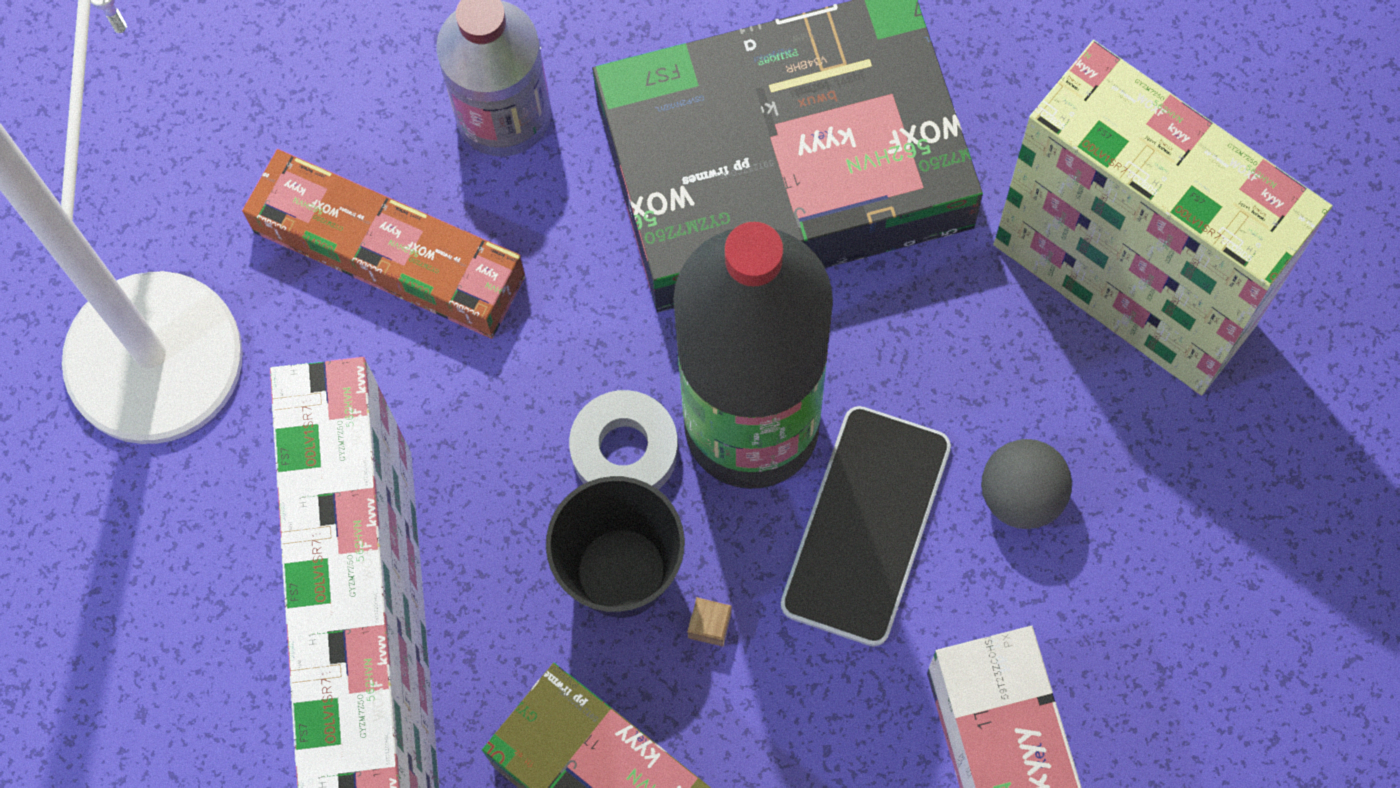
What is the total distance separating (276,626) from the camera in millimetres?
1459

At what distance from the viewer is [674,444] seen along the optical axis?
1471 millimetres

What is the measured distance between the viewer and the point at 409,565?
55.35 inches

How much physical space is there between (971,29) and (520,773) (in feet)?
1.960

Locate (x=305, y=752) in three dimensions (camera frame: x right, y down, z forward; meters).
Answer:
(-0.212, 0.192, 1.239)

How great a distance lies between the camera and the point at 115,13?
4.528 ft

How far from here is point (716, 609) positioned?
1.435 m

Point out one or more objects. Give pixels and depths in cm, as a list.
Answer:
- bottle (752,353): 124.8 cm
- cup (615,545): 146.7 cm

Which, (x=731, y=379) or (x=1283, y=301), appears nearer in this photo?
(x=731, y=379)

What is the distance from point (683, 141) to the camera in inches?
58.60

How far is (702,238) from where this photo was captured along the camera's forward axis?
57.79 inches

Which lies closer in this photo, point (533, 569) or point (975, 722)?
point (975, 722)

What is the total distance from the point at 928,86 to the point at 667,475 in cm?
30.4

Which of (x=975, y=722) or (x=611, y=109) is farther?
(x=611, y=109)

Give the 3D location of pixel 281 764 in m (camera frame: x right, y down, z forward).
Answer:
(-0.260, 0.230, 1.433)

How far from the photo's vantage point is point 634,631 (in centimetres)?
145.4

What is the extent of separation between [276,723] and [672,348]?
0.348 m

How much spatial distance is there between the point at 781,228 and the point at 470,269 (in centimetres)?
20.2
